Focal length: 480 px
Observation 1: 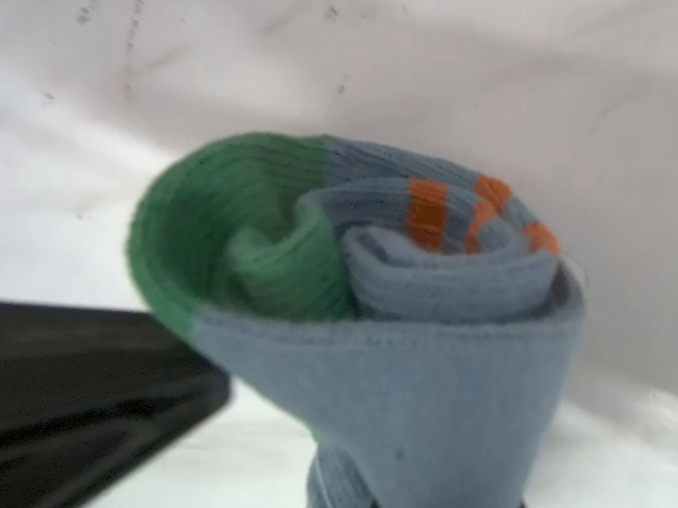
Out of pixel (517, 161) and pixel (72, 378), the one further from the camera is pixel (517, 161).
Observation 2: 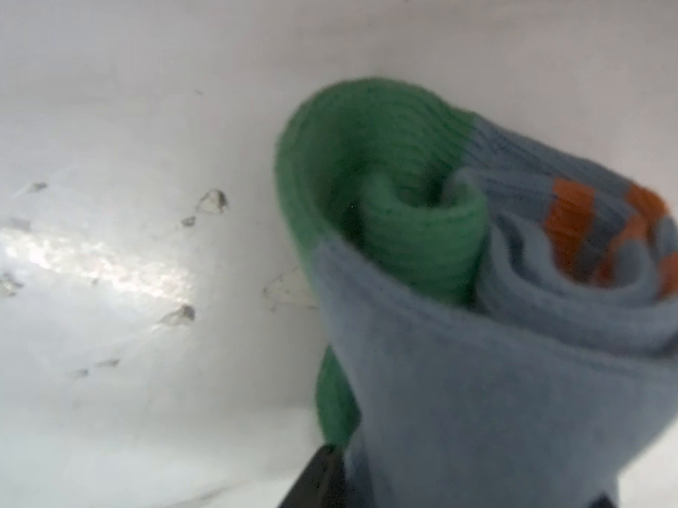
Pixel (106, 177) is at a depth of 9.7cm.
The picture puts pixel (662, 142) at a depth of 10.0cm.
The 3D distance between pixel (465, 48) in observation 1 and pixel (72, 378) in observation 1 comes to 9.1cm.
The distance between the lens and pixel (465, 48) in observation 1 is 10.3cm.
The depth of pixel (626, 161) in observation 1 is 9.1cm.
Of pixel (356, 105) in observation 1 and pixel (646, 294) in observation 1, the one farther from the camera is pixel (356, 105) in observation 1.
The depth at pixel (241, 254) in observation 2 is 10.4cm.
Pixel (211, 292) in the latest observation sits 10.6cm from the camera.
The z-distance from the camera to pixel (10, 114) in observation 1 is 20.1cm.
